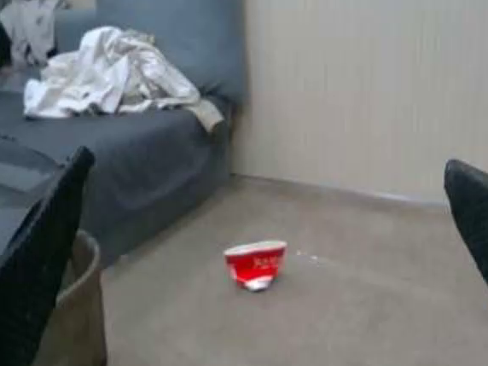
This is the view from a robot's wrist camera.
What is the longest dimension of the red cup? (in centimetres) around 13.4 cm
